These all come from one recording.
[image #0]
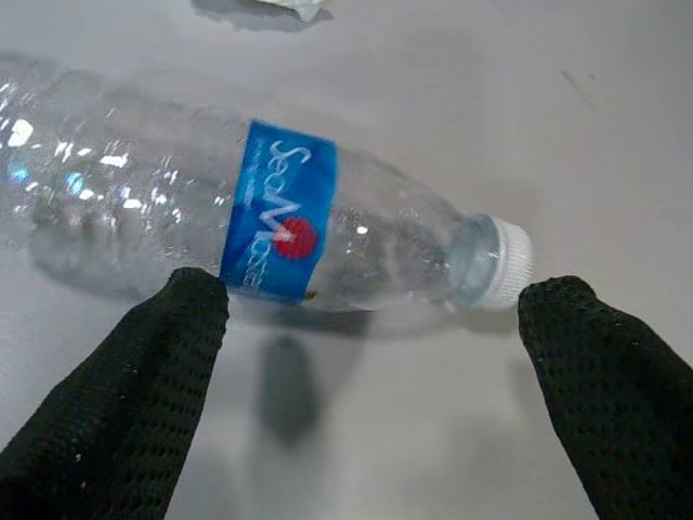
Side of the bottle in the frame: left.
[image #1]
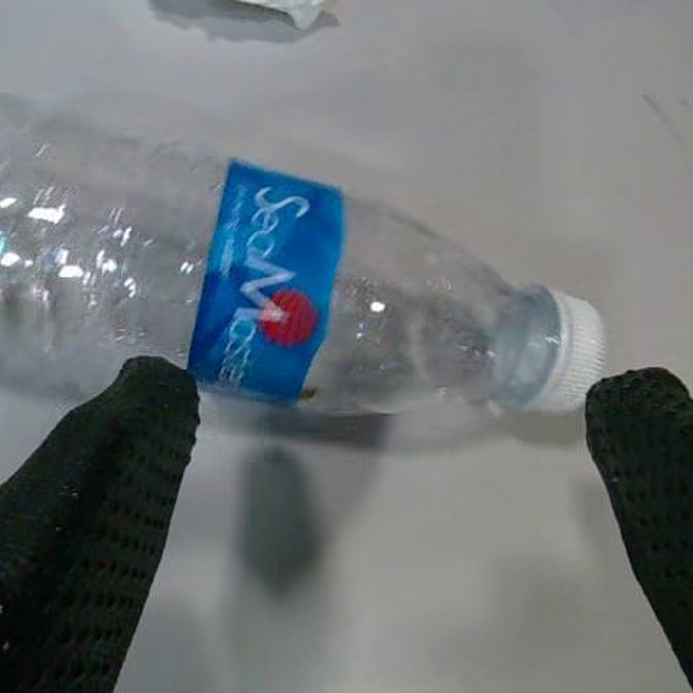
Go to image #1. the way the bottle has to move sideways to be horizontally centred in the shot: right.
